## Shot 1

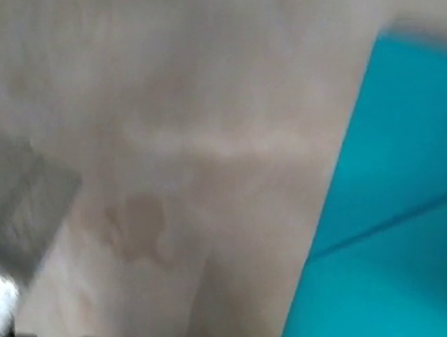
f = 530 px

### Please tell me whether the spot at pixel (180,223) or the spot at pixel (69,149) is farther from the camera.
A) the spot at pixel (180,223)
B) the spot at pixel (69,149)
B) the spot at pixel (69,149)

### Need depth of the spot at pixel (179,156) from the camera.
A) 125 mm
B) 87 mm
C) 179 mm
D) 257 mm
C) 179 mm

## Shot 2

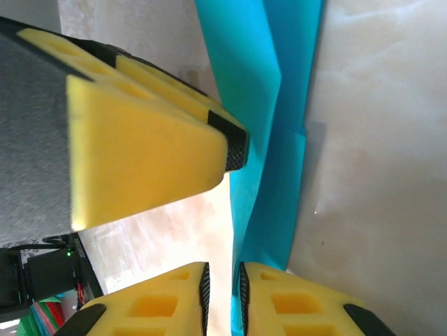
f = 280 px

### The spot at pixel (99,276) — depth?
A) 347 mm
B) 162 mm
A) 347 mm

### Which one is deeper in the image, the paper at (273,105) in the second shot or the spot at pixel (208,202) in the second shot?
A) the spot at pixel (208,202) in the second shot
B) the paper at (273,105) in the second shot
A) the spot at pixel (208,202) in the second shot

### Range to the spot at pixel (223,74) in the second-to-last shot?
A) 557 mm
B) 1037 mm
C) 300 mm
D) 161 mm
D) 161 mm

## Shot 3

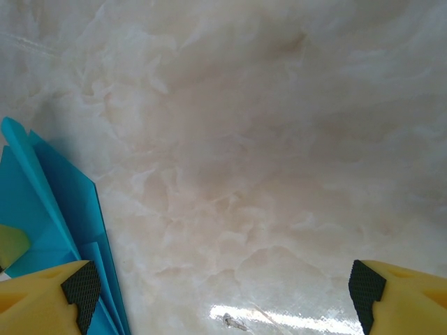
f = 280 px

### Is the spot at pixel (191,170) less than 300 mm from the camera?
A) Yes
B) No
A) Yes

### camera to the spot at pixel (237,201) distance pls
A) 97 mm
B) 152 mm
B) 152 mm

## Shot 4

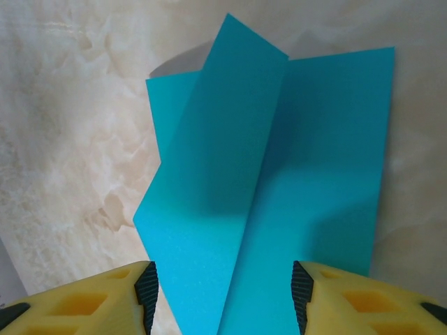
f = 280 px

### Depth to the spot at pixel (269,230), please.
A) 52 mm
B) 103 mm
B) 103 mm

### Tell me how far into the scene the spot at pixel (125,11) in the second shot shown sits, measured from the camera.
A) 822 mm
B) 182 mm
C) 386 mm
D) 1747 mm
B) 182 mm

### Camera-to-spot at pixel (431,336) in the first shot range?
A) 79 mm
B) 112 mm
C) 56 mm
B) 112 mm

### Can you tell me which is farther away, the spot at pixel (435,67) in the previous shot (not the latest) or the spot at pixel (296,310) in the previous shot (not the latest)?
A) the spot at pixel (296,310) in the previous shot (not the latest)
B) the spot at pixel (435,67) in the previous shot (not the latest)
A) the spot at pixel (296,310) in the previous shot (not the latest)

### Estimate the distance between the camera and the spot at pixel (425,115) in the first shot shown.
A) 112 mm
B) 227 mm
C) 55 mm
A) 112 mm

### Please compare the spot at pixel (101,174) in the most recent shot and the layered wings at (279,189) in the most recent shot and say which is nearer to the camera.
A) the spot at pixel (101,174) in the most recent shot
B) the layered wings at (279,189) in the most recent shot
B) the layered wings at (279,189) in the most recent shot

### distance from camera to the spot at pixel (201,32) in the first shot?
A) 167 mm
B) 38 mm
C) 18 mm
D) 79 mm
A) 167 mm

